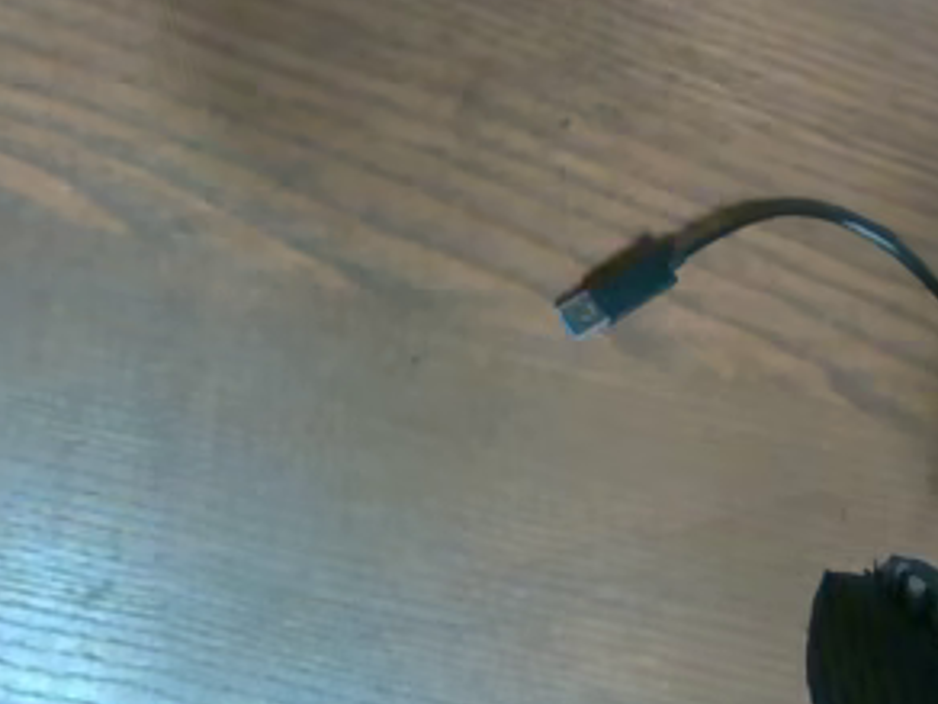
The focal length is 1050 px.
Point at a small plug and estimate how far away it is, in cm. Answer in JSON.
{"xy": [634, 278], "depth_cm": 35.0}
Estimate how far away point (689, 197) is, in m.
0.357
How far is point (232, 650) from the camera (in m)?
0.323
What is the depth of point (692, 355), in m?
0.353
